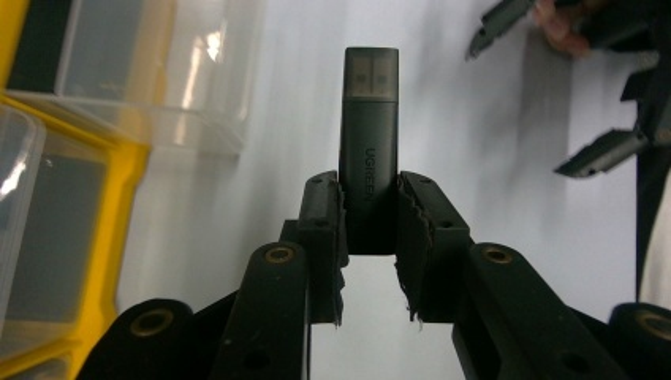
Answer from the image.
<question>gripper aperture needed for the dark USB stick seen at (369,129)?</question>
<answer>1.5 cm</answer>
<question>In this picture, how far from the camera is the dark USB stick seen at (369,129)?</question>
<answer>9.0 cm</answer>
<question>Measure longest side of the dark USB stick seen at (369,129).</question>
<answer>5.4 cm</answer>
